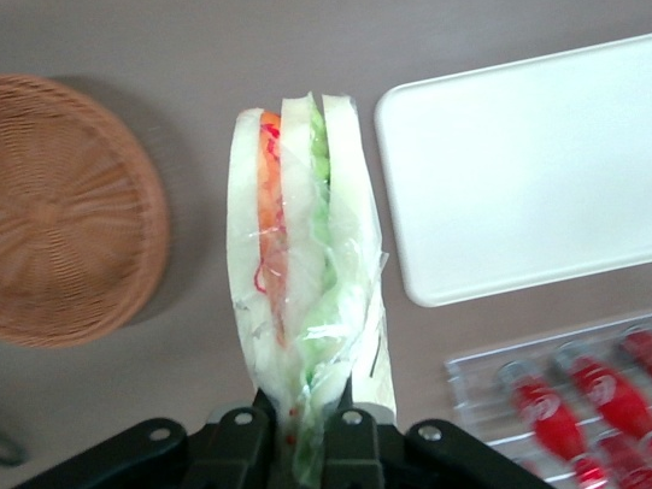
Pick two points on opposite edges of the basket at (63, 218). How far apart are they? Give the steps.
Real span ~ 28.0 cm
Edges: (63, 87), (63, 346)
Apparent span = 346 - 87 = 259 px
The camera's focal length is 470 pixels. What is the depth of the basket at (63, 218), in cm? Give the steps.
Depth = focal length * real span / apparent span = 470 * 28.0 / 259 = 50.8 cm
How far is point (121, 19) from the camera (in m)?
0.493
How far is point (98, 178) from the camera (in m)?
0.517
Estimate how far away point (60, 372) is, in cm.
58.7
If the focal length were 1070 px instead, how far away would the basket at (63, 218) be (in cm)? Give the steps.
Depth = focal length * real span / apparent span = 1070 * 28.0 / 259 = 115.7 cm
